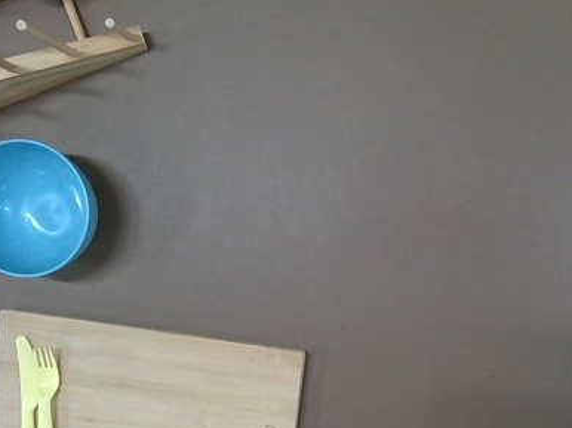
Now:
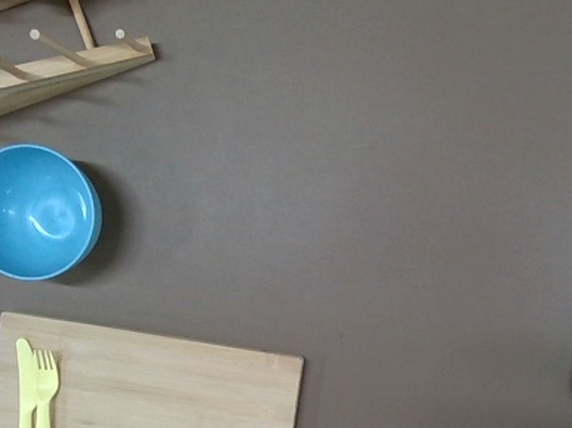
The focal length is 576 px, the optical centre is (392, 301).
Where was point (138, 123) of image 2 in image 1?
[132, 115]
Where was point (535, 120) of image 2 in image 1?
[540, 102]
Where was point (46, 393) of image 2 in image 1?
[47, 391]
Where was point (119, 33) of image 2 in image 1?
[109, 22]
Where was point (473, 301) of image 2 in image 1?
[478, 290]
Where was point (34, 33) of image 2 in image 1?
[21, 24]
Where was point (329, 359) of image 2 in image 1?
[332, 352]
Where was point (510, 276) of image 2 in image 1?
[516, 264]
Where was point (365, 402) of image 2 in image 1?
[369, 395]
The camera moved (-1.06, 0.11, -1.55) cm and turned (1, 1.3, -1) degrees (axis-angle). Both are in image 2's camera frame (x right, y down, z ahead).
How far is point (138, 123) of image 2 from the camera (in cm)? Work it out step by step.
Match in image 1: (132, 115)
Lens distortion: small
Without the rotation = (132, 115) rotated by (-1, -1.3, 1) degrees = (121, 120)
Disparity in x = 121 - 138 = -17 px
Pixels from centre = 121 - 392 = -271 px
Depth = (focal length · move right - pixels from centre · move ahead) / disparity = (576 · (-1.06) - (-271) · (-1.55)) / (-17) = (-610.56 - 420.05) / (-17) = -1030.61 / (-17) = 60.6 cm
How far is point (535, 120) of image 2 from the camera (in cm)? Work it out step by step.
Match in image 1: (540, 102)
Lens distortion: small
Without the rotation = (540, 102) rotated by (-1, -1.3, 1) degrees = (529, 117)
Disparity in x = 529 - 535 = -6 px, too small to triangulate
Depth ≈ 61.9 cm
